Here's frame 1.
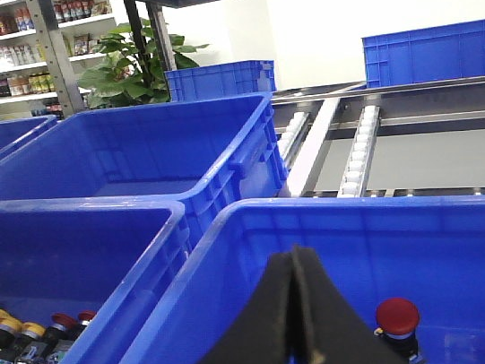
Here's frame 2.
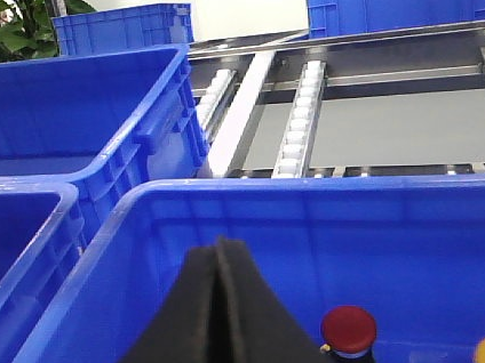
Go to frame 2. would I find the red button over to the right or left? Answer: right
